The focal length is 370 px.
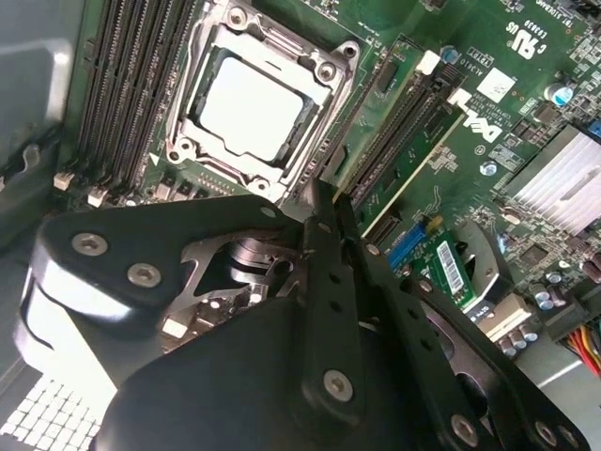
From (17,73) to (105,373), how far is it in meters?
0.163

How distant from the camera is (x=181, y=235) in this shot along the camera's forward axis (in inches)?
3.52

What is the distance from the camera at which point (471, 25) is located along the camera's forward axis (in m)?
0.161

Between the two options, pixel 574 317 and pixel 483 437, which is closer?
pixel 483 437

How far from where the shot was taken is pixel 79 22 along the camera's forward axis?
0.176 m

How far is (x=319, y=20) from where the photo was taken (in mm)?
166

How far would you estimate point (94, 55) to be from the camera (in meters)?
0.184

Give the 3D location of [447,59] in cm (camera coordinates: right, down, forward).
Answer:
(6.5, -7.1, 16.1)

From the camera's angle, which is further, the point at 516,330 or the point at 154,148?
the point at 516,330

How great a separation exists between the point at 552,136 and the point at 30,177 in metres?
0.278

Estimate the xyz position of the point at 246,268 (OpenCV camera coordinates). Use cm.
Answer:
(-1.6, 1.4, 11.4)

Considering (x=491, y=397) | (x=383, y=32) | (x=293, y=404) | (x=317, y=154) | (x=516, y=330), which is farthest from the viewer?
(x=516, y=330)

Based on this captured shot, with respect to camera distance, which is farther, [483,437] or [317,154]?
[317,154]

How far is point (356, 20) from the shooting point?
16.4 cm

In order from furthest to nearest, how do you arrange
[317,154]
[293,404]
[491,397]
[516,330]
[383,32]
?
1. [516,330]
2. [317,154]
3. [383,32]
4. [491,397]
5. [293,404]

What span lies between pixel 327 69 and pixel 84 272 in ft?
0.462

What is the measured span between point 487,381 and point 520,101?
0.138 metres

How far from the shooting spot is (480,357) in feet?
0.328

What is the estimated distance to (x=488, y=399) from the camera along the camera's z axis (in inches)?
3.72

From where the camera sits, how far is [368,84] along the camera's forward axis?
7.02 inches

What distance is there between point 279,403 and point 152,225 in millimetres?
49

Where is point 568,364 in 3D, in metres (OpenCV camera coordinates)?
(0.166, 0.087, 0.227)

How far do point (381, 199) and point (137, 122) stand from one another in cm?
13.7
